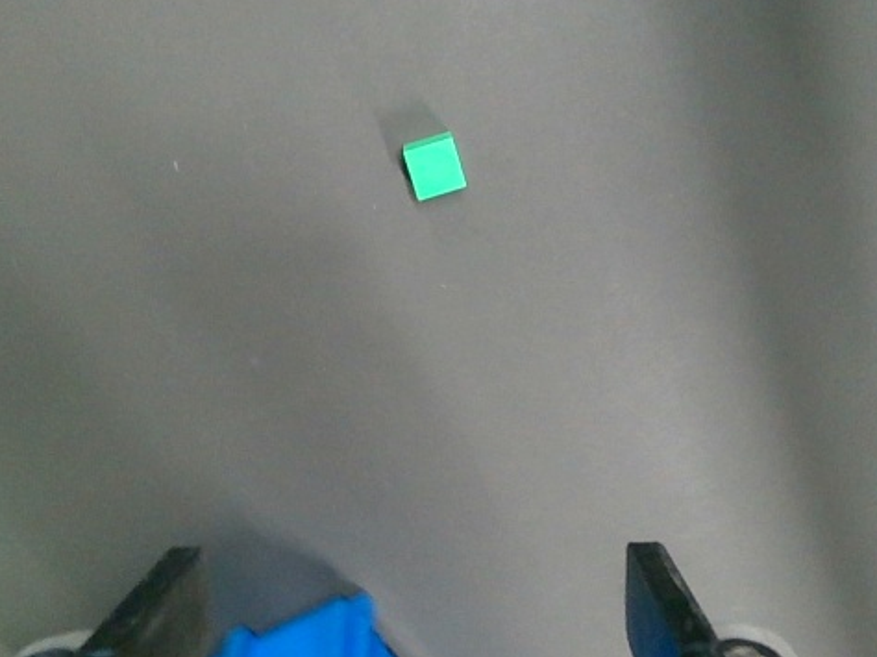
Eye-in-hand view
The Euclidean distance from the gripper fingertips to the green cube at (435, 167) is 36.7cm.
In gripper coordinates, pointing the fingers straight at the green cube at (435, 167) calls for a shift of 1.0cm left and 13.8cm up.
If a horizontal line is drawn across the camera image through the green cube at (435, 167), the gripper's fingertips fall below it.
